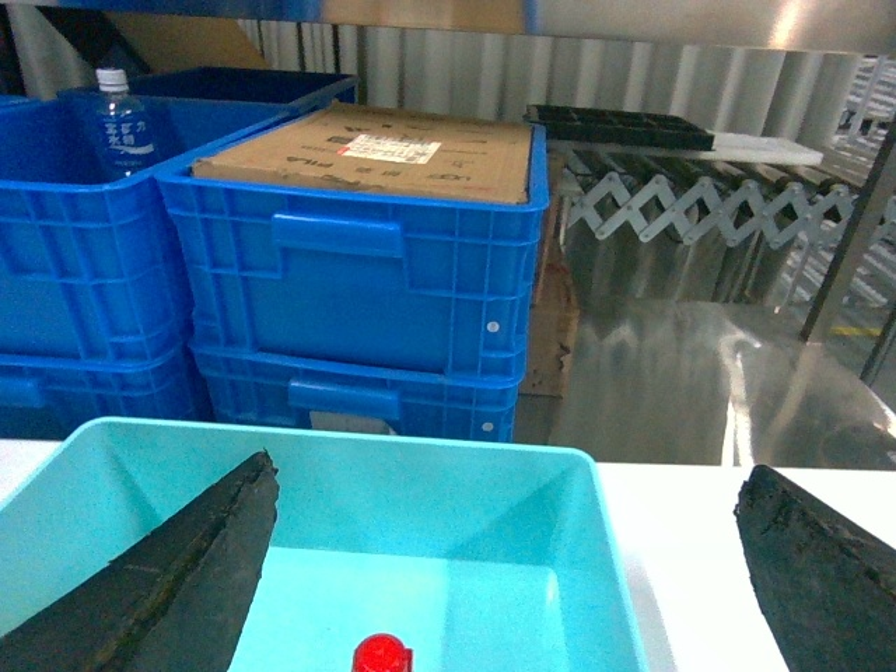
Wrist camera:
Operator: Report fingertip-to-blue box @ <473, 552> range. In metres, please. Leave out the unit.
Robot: 0.310
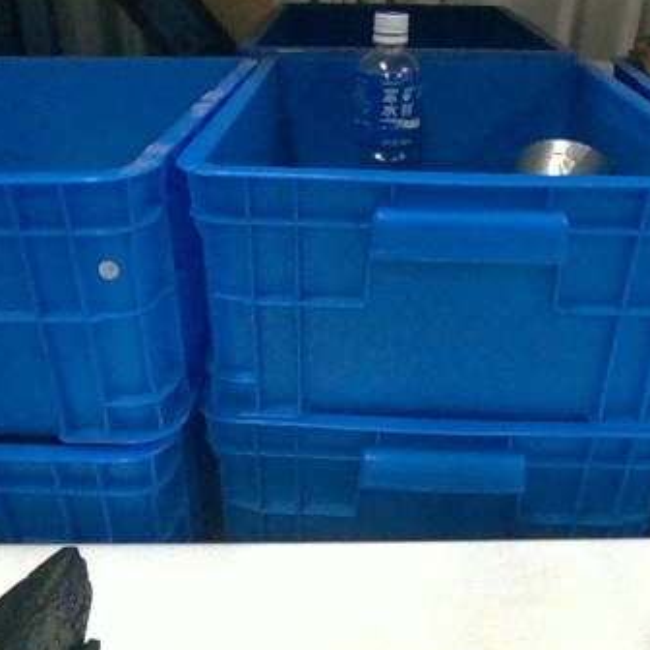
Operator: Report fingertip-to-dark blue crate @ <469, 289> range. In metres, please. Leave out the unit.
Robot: 0.360
